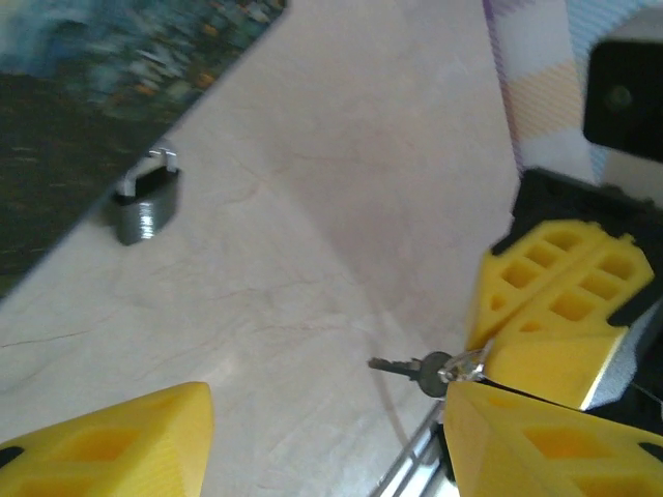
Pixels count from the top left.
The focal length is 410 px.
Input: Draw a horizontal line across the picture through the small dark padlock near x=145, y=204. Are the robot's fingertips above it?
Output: No.
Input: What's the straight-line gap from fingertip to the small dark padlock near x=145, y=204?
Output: 11.8 centimeters away.
